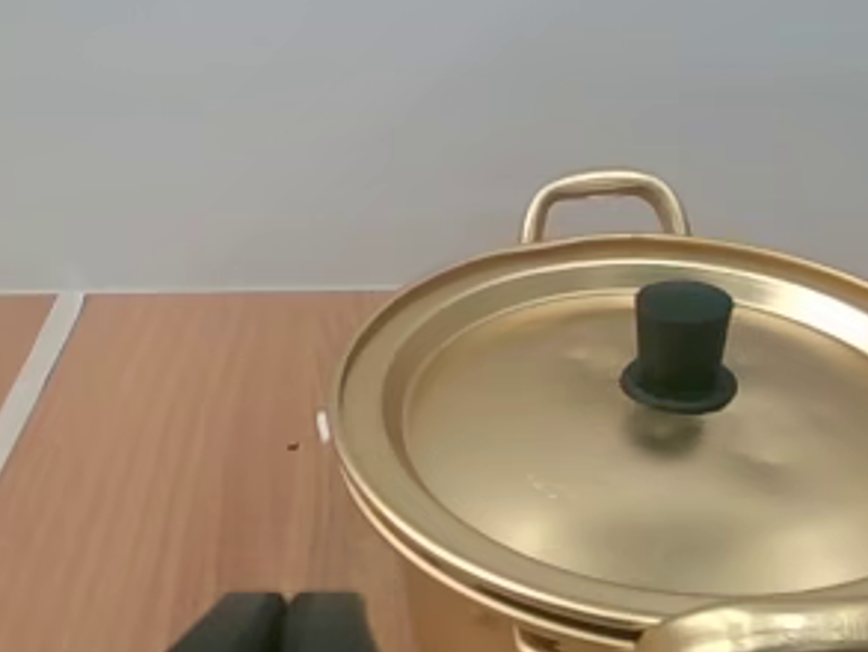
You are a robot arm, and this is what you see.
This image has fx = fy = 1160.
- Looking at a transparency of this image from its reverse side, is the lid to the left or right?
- left
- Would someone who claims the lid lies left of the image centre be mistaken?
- yes
